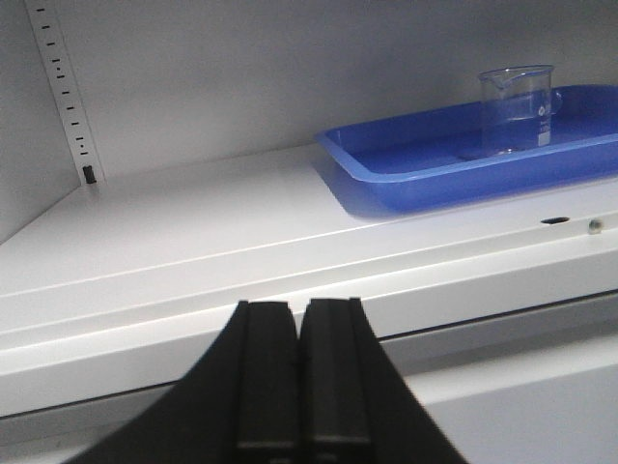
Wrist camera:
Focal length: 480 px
The camera sees the point at (241,420) at a depth of 74 millimetres.
The z-distance from the camera to the point at (389,30) is 630 millimetres.
Taking depth into account, the point at (97,314) and the point at (241,420) are 210 millimetres apart.
